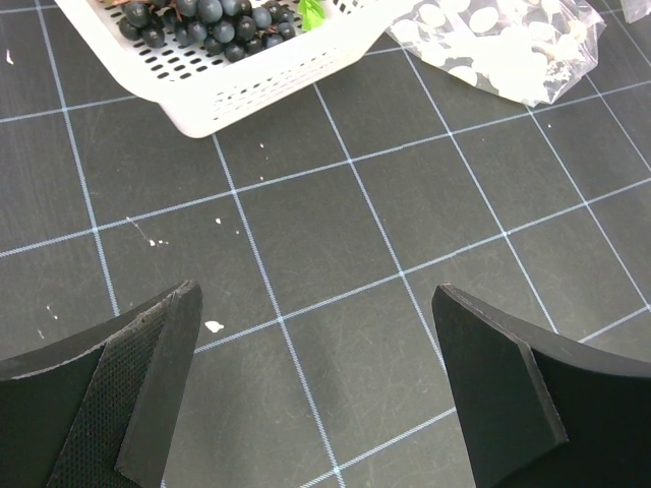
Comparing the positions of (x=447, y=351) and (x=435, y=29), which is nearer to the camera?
(x=447, y=351)

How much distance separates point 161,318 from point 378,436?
0.704 feet

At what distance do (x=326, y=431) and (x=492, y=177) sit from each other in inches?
10.54

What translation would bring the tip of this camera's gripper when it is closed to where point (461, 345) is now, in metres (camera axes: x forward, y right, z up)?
(-0.027, 0.045, -0.012)

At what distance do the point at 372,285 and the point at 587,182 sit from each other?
0.257 m

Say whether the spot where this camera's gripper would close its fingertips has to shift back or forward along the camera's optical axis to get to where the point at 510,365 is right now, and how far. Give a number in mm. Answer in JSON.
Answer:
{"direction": "back", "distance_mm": 58}

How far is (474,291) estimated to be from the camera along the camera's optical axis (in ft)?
1.082

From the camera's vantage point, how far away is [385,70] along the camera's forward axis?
0.392 meters

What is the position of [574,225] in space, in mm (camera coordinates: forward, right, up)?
(374, 234, 20)

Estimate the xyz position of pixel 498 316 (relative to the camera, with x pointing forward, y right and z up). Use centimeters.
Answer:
(10.9, 4.7, -1.9)

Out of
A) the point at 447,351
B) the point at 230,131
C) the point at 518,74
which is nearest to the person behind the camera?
the point at 447,351

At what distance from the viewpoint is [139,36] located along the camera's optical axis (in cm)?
32.7

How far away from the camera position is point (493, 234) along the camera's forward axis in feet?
1.157

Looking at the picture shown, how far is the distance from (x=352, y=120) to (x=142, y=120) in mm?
178

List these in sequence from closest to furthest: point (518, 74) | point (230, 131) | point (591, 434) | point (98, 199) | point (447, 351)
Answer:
point (591, 434), point (447, 351), point (98, 199), point (230, 131), point (518, 74)

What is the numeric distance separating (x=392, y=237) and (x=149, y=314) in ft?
0.805

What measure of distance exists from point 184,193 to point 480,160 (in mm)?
269

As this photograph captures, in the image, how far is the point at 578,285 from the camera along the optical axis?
0.352m

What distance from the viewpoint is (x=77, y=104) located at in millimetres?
316

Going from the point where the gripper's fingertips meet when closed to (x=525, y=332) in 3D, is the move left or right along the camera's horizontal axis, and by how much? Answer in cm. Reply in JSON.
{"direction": "right", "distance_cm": 5.2}

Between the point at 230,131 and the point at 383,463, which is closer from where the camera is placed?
the point at 383,463

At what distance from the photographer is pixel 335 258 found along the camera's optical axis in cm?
31.5

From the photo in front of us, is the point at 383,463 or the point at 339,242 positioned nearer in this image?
the point at 383,463

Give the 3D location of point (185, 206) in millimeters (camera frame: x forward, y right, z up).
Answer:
(305, -108, 30)

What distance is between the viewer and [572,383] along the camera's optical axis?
69 millimetres

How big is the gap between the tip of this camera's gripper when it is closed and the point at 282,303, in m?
0.150

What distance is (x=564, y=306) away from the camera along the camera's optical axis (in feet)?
1.123
